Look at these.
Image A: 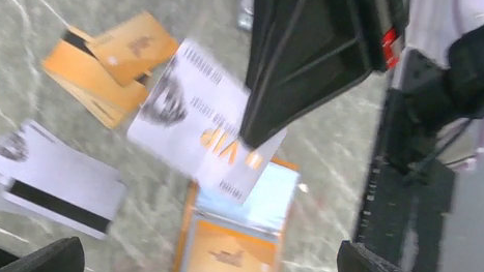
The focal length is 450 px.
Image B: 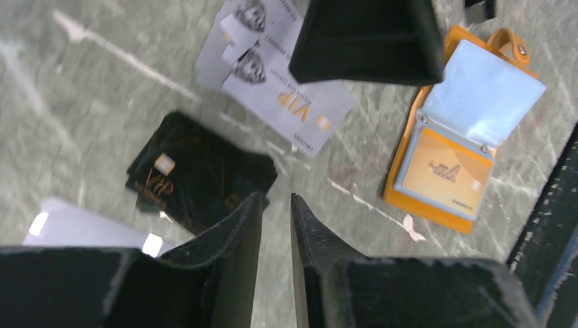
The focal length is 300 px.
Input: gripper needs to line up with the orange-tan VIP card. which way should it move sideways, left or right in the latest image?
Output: right
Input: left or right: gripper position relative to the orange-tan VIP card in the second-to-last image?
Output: right
